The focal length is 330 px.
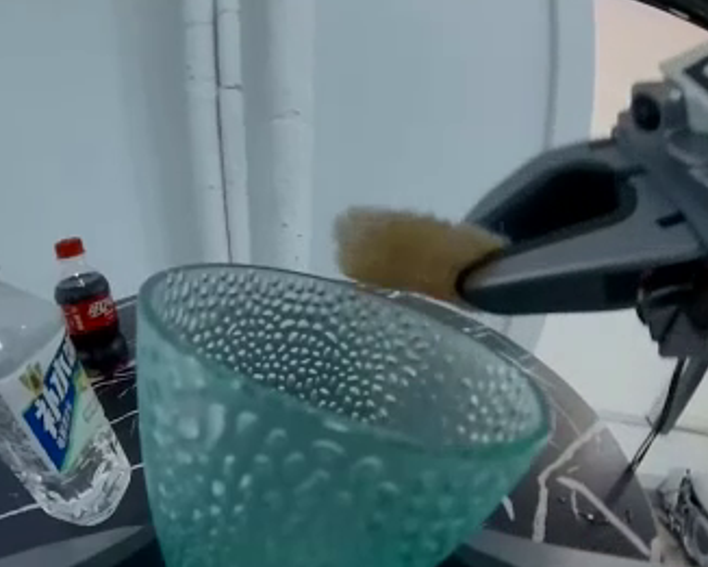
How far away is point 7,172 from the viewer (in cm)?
41.9

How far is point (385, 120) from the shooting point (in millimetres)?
769

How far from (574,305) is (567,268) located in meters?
0.018

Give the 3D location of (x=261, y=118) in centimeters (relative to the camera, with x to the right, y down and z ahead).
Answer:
(-16.6, -33.3, 62.7)

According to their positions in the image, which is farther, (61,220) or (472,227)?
(61,220)

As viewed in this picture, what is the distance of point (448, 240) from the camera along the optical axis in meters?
0.147

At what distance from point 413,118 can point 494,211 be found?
690 mm

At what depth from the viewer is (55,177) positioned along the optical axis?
21.00 inches

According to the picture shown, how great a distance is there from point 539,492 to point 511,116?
0.791 metres

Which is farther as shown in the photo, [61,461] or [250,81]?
[250,81]

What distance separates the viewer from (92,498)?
5.44 inches

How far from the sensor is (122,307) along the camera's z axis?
0.476 metres

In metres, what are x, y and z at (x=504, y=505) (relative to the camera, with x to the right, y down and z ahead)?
(0.125, 0.159, 0.213)

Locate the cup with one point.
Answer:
[324,468]

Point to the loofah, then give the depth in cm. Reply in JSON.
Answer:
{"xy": [398, 250], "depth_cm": 13.7}

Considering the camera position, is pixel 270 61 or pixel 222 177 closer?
pixel 270 61

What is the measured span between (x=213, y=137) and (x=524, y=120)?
68.8 centimetres

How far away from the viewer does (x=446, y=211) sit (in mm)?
834

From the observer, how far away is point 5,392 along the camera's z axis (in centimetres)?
9.3
